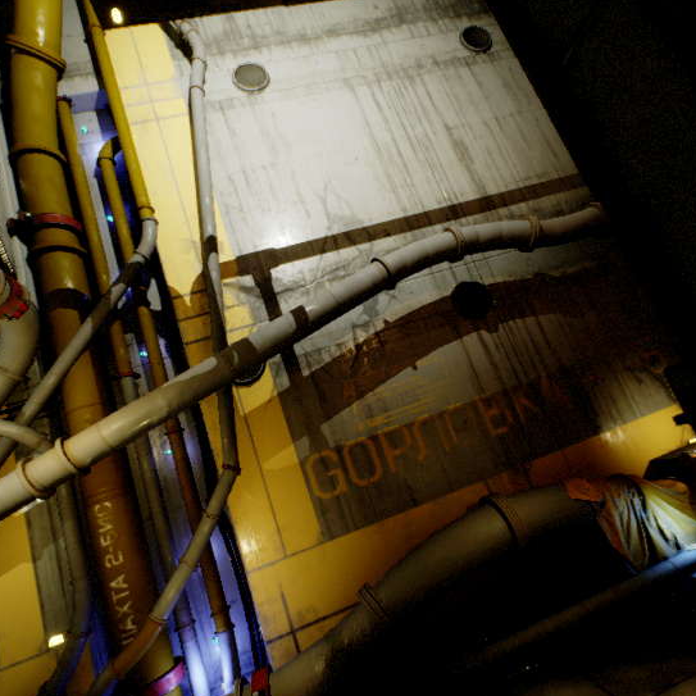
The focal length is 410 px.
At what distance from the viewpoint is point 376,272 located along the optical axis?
6.94m

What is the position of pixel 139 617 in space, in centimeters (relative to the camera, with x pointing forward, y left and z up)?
(588, 310, -400)

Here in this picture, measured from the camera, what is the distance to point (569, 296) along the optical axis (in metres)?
8.68

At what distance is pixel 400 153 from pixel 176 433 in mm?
7455

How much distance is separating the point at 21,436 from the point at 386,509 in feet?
19.2

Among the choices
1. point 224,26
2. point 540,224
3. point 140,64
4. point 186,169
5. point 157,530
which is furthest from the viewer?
point 224,26

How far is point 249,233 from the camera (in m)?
8.24

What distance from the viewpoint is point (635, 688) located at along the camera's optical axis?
4061 millimetres

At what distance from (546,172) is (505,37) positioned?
156 inches

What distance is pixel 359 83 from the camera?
31.9 feet

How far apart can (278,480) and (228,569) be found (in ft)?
5.69

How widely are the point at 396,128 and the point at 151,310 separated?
6.63 metres

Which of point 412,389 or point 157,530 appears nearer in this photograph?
point 157,530

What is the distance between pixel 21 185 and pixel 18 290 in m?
3.52

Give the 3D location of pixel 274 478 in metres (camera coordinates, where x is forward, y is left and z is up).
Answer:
(6.90, 1.25, -2.25)

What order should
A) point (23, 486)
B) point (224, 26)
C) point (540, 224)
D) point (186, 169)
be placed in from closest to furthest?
point (23, 486)
point (540, 224)
point (186, 169)
point (224, 26)

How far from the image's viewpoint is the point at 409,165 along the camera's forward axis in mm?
9201

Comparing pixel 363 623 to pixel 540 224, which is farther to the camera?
pixel 540 224

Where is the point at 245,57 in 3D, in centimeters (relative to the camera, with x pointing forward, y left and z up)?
(957, 233, 657)

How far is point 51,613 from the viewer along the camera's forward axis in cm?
595

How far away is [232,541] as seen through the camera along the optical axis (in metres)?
6.86

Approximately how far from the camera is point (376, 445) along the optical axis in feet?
23.9

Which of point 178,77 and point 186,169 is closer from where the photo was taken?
point 186,169
